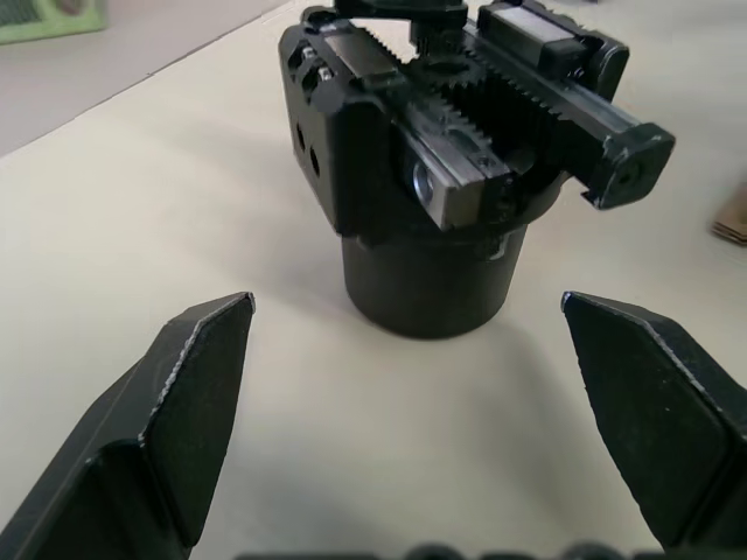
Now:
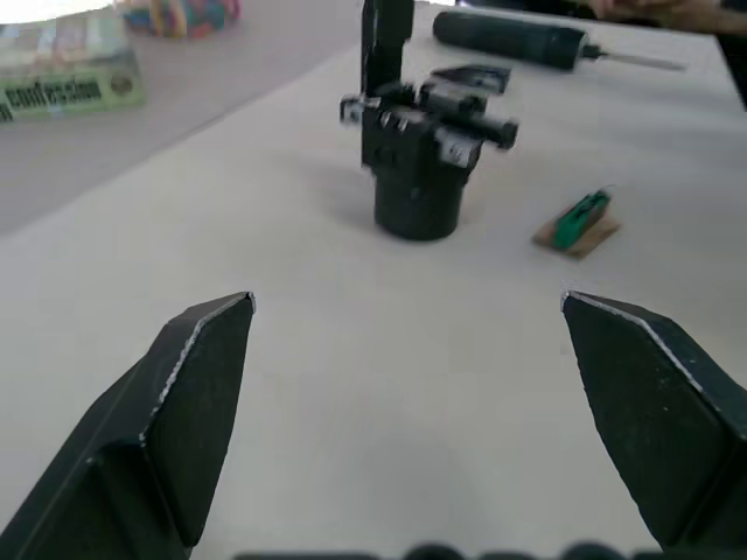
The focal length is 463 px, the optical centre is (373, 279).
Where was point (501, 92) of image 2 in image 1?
[595, 2]
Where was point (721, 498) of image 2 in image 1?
on the gripper
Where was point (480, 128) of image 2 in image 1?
moved
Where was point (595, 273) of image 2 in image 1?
out of view
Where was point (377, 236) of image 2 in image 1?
hidden
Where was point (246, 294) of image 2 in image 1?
on the gripper
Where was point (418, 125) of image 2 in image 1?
moved
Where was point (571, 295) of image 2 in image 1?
on the gripper
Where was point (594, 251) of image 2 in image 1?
out of view
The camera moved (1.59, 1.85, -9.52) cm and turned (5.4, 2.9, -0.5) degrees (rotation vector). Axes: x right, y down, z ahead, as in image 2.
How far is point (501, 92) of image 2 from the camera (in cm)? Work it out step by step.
Same point in image 1: (595, 2)
Lens distortion: small
Corrected for the turn = (595, 2) rotated by (-5.4, -2.9, 0.5) degrees = (559, 65)
Shift in x = 559 − 501 = 58 px
Pixels from centre = 559 − 373 = 186 px
Depth = (focal length × move right − pixels from centre × move ahead) ÷ shift = (463 × 1.59 − 186 × (-9.52)) ÷ 58 = (736.17 − (-1770.72)) ÷ 58 = 2506.89 ÷ 58 = 43.2 cm
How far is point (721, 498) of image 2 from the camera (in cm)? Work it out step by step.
Same point in image 1: it moves with the camera, so can't triangulate
Depth ≈ 6.0 cm
